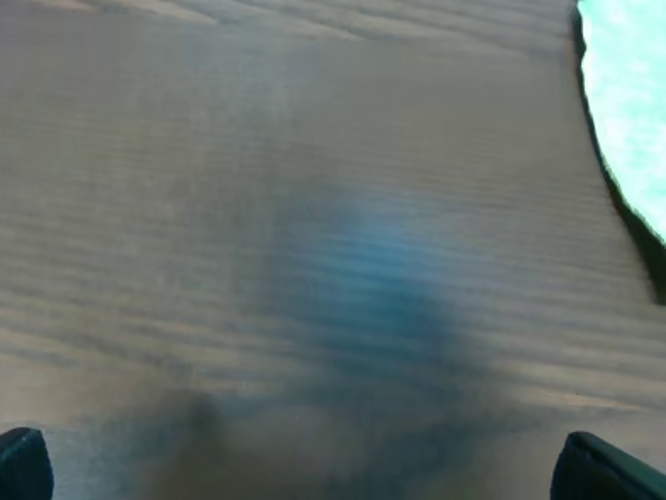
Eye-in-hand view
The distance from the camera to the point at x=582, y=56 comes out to 0.298 meters.
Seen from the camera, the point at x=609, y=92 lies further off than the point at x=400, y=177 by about 0.046 meters.
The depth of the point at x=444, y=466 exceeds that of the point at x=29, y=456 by 0.094 meters.
